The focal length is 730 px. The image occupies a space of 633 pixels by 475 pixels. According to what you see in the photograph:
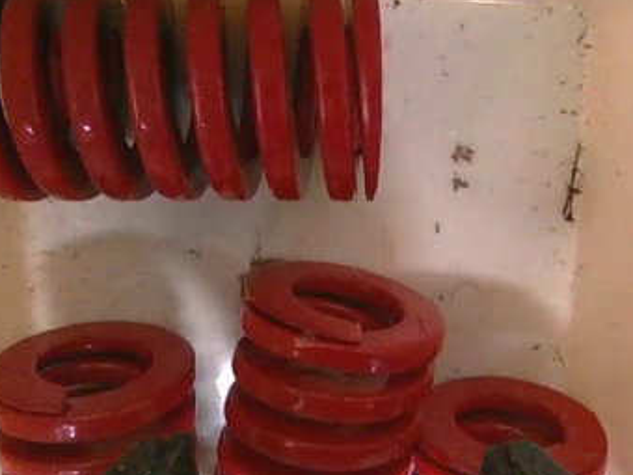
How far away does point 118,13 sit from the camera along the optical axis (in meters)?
0.091

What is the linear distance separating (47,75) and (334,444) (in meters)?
0.060

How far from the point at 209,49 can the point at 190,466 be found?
53 mm

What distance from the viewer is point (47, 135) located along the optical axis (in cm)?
8.6

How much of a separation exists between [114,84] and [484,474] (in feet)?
0.222

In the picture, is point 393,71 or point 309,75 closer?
point 309,75

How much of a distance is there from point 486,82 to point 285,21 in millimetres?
38

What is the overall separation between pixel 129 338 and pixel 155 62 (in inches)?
1.88

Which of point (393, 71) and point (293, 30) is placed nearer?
point (293, 30)

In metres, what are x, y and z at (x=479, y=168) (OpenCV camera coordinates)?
(0.027, -0.011, 0.118)

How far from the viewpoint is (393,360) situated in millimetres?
99

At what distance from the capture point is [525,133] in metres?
0.116

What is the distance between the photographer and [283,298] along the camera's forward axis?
0.107 meters

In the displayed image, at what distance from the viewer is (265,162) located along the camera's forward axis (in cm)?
8.9

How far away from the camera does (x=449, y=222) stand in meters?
0.121

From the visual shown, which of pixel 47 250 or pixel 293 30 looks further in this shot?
pixel 47 250

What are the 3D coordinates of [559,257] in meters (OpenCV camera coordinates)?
(0.041, 0.003, 0.122)

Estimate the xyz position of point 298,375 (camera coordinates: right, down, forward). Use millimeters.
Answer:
(-2, 19, 101)

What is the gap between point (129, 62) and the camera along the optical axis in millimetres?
85

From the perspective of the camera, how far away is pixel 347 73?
85mm

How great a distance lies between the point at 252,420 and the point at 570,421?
0.160 feet
